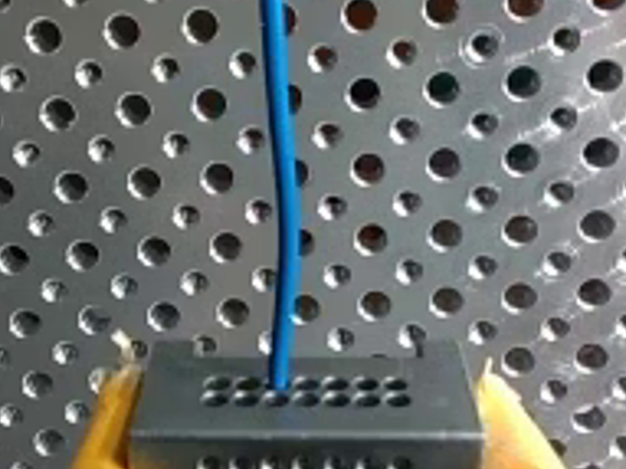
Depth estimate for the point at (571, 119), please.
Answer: 258 millimeters.
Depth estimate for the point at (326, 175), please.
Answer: 263 millimeters.
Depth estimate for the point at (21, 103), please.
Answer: 258 millimeters.
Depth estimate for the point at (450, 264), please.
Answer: 272 millimeters.
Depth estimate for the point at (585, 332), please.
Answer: 279 millimeters.
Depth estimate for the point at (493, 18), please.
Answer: 248 millimeters.
